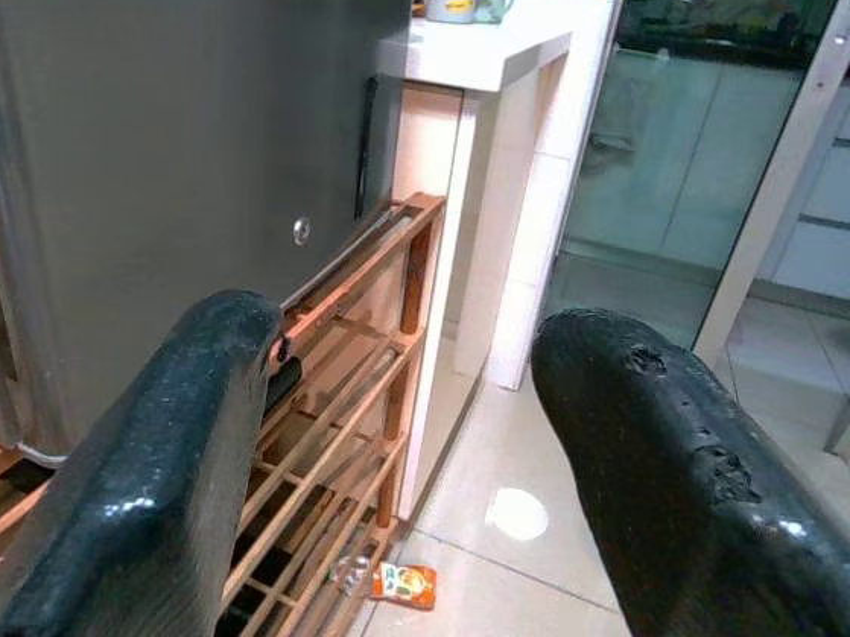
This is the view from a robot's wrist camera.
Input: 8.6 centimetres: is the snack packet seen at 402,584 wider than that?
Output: nope
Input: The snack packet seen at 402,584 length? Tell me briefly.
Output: 9.0 centimetres or so.
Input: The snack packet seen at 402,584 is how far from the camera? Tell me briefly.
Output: Close to 89.0 centimetres.
